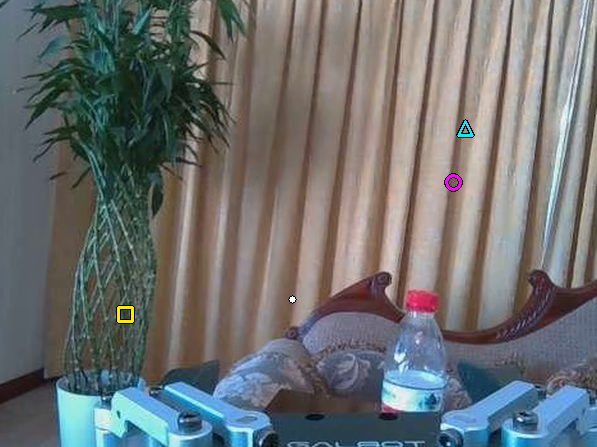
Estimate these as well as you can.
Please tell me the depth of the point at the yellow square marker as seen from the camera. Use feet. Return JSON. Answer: {"answer_ft": 6.5}
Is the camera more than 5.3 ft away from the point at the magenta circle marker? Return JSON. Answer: {"answer": true}
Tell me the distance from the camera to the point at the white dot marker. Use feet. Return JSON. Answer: {"answer_ft": 8.4}
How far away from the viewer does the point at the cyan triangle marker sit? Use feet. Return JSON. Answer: {"answer_ft": 7.8}
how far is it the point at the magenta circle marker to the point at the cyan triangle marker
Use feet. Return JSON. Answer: {"answer_ft": 0.8}
